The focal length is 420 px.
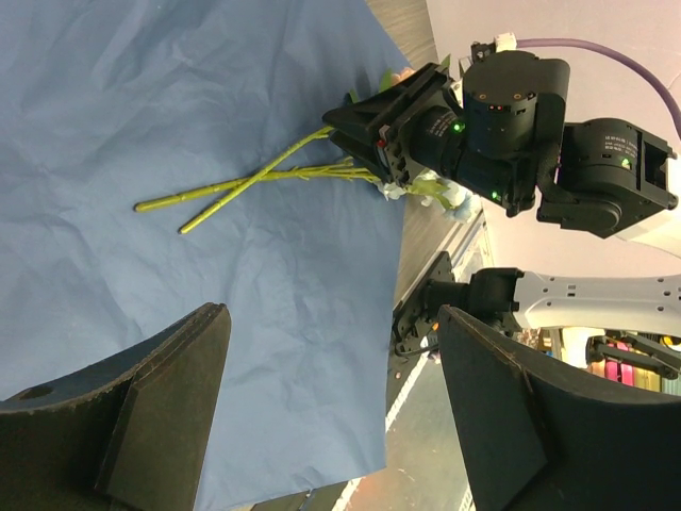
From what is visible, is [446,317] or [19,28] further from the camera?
[19,28]

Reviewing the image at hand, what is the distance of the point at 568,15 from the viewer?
60.4 cm

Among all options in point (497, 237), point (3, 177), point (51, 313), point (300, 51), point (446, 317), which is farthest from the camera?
point (497, 237)

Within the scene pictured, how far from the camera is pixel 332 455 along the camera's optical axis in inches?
17.76

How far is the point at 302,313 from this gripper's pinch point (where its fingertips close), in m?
0.287

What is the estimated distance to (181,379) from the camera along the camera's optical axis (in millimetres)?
102

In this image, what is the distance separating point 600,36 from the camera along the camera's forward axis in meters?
0.599

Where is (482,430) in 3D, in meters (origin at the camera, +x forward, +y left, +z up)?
(0.101, -0.034, -0.042)

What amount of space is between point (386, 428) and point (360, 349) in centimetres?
13.4

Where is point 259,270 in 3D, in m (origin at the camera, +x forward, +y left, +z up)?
(0.386, 0.076, -0.012)

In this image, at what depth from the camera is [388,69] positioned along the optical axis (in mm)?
540

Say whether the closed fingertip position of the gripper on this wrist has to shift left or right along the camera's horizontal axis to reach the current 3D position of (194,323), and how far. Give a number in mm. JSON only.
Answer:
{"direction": "left", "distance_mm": 38}

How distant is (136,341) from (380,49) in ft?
1.515

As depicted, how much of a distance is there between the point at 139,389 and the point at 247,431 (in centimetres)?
32.0

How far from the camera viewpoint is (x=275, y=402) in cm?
39.7

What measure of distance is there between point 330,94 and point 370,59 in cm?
10.7

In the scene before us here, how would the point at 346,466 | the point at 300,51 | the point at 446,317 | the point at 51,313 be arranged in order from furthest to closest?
the point at 346,466
the point at 300,51
the point at 51,313
the point at 446,317

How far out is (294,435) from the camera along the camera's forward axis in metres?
0.413

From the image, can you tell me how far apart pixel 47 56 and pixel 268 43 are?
7.90 inches

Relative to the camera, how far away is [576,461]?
63 millimetres

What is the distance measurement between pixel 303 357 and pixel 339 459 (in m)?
0.129

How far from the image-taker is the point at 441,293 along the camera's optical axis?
0.613m

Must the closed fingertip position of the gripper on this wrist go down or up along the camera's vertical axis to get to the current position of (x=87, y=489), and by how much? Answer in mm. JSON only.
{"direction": "down", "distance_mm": 19}

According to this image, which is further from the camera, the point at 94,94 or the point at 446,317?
the point at 94,94

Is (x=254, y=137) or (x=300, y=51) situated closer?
(x=254, y=137)

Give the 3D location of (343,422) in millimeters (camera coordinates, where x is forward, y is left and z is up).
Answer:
(473, -2, -186)

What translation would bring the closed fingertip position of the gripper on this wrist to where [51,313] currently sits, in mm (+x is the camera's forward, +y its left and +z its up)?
(102, 173, -16)
